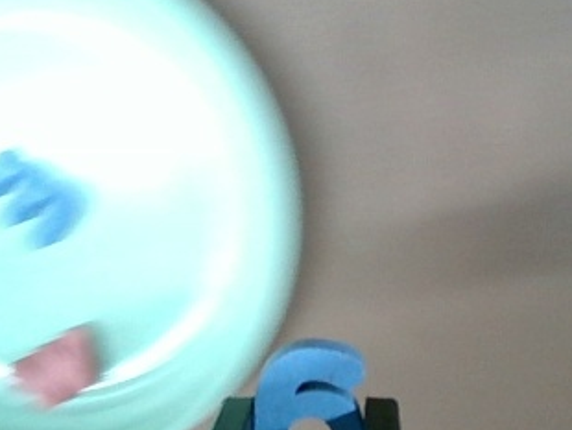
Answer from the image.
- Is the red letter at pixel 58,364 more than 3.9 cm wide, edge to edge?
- no
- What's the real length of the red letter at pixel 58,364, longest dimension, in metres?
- 0.034 m
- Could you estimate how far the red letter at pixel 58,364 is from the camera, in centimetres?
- 28.2 cm
